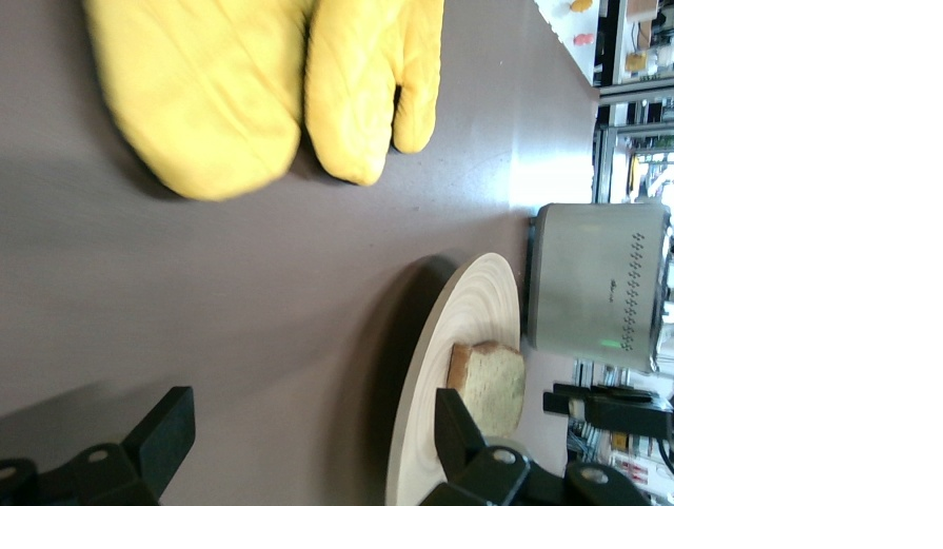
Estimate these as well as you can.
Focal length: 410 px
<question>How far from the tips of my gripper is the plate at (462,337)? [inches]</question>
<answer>9.4 in</answer>
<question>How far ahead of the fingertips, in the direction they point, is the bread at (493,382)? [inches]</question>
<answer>8.7 in</answer>
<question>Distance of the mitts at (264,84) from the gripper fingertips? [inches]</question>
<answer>5.5 in</answer>
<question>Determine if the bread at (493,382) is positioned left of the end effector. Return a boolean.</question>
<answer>false</answer>
